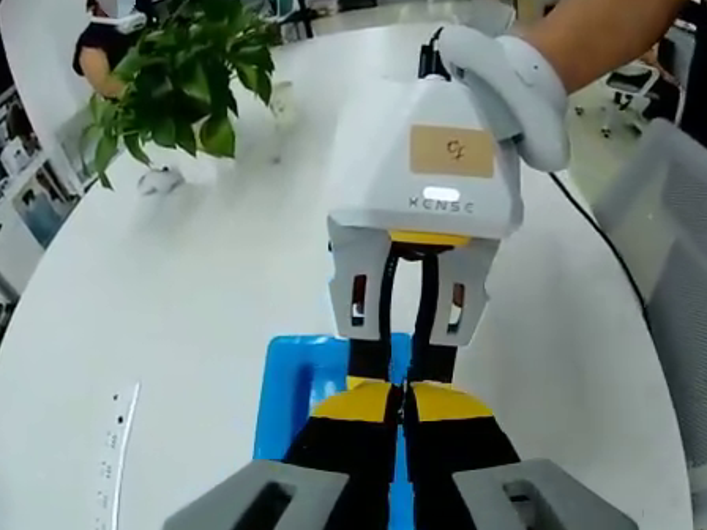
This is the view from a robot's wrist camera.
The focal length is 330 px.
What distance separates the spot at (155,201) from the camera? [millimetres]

595 millimetres

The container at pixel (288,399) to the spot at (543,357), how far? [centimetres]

23.6 centimetres

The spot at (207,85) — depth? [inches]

14.0 inches

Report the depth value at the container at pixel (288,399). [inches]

11.0 inches

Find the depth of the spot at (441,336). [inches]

6.5 inches

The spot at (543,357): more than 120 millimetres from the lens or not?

Yes

